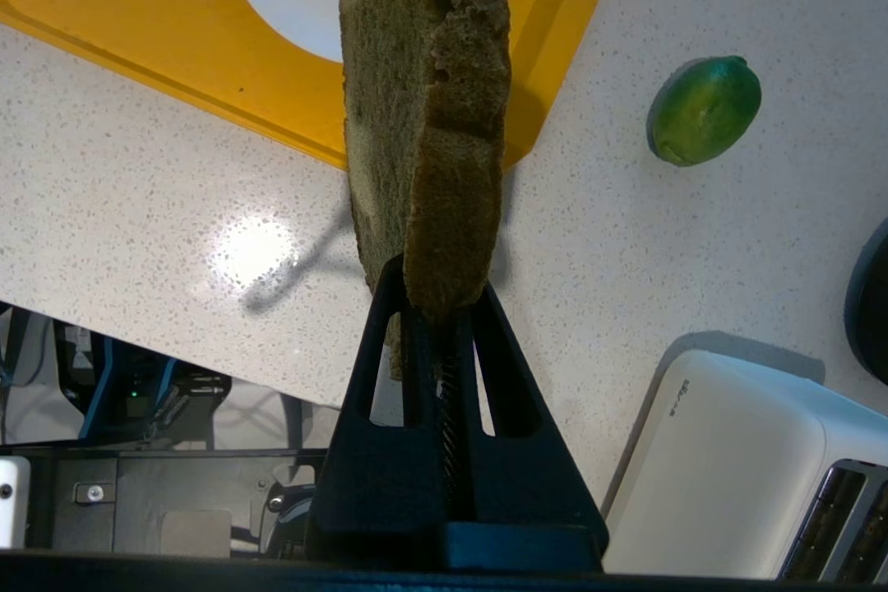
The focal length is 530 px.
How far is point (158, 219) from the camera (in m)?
0.410
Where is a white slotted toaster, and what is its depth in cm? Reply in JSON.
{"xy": [756, 460], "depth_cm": 35.9}
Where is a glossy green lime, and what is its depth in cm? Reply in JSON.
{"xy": [703, 109], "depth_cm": 38.1}
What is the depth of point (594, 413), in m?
0.492
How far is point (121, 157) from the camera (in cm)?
39.7
